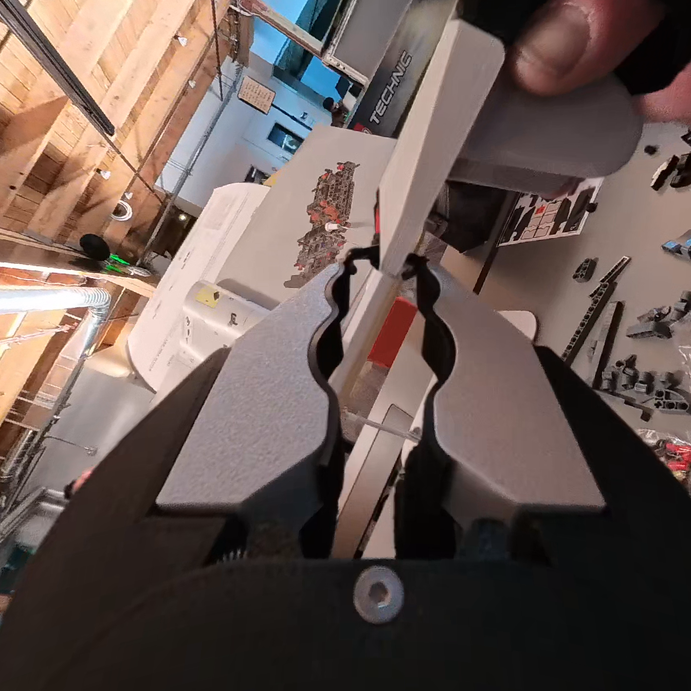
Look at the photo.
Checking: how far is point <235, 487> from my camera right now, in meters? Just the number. 0.069
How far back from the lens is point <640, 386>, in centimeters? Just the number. 28.8
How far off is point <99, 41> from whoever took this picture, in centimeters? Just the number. 390.8
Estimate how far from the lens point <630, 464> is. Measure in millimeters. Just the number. 66
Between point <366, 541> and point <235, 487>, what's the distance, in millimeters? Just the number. 563
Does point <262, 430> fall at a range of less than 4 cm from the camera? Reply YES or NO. NO
